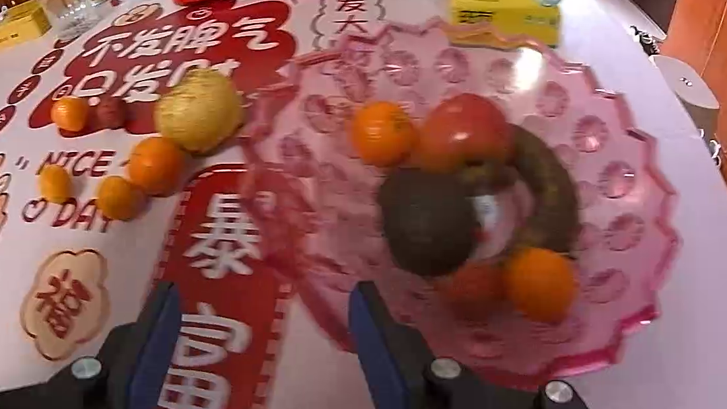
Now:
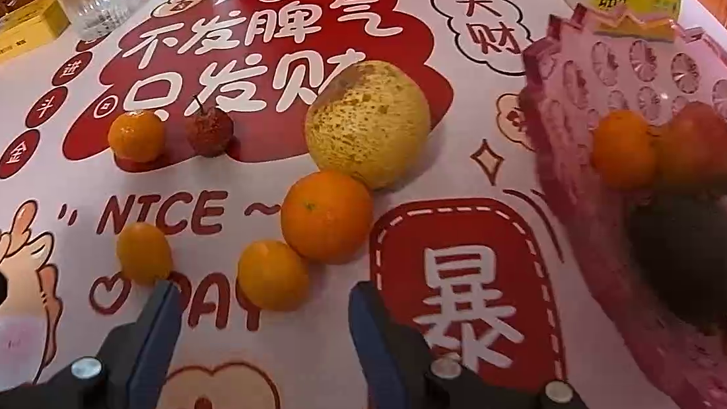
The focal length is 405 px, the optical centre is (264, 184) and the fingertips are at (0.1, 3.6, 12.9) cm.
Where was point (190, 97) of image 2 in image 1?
[115, 89]
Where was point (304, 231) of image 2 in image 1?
[136, 174]
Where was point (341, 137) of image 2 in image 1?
[165, 115]
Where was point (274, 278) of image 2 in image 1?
[111, 201]
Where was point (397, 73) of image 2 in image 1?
[212, 76]
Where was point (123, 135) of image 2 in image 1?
[60, 111]
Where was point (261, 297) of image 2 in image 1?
[104, 207]
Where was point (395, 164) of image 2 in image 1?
[201, 136]
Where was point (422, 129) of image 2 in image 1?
[222, 114]
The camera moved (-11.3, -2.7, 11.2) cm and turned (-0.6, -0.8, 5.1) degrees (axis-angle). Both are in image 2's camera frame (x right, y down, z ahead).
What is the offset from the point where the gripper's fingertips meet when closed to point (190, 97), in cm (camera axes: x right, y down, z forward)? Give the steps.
Same point in image 1: (115, 89)
Lens distortion: too large to triangulate
Depth by eye ≈ 32.3 cm
Right of the camera ≈ -6.0 cm
Down from the camera ≈ -7.2 cm
From the fingertips = (right, down, depth) - fingertips = (-6.0, -7.2, 32.3) - (0.1, 3.6, 12.9) = (-6.1, -10.8, 19.4) cm
If I closed now, would that point be between the fingertips? no
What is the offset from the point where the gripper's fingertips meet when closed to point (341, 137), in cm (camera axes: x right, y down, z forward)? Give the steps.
Same point in image 1: (165, 115)
Lens distortion: small
With the camera's turn undone = (165, 115) rotated by (0.6, 0.8, -5.1) degrees = (165, 120)
Disparity in x = 165 - 341 = -176 px
Pixels from centre = 165 - 264 = -99 px
Depth = (focal length * move right - pixels from centre * move ahead) / disparity = (405 * (-11.3) - (-99) * 11.2) / (-176) = (-4576.5 - (-1108.8)) / (-176) = -3467.7 / (-176) = 19.7 cm
Right of the camera = (x - centre x) * depth / focal length = (341 - 264) * 19.7 / 405 = 3.7 cm
Down from the camera = (y - centre y) * depth / focal length = (137 - 184) * 19.7 / 405 = -2.3 cm
From the fingertips = (right, down, depth) - fingertips = (3.7, -2.3, 19.7) - (0.1, 3.6, 12.9) = (3.6, -5.9, 6.8) cm
If I closed now, would that point be between the fingertips? no
